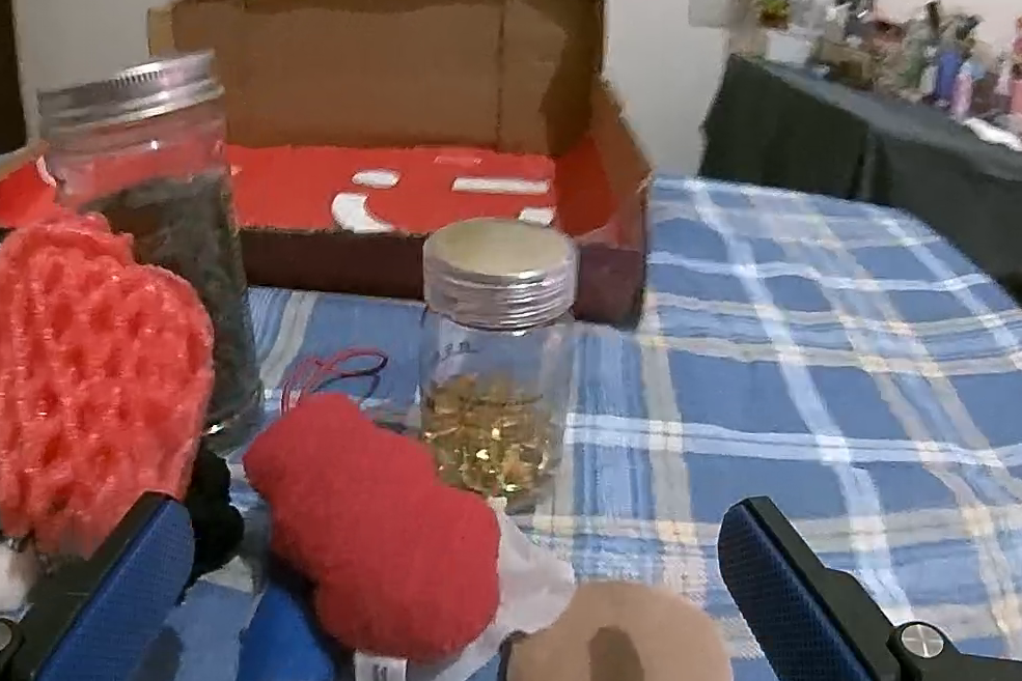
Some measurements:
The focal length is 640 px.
To pick up the metal lid at (x=489, y=272), how wide is it across? No need to be exact.
=> 38 mm.
Camera-to-red fuzzy plush at (x=396, y=552) range? No need to be exact.
=> 123 mm.
The blue cloth at (x=818, y=356) is how far from the camera? No need to be exact.
=> 258 mm.
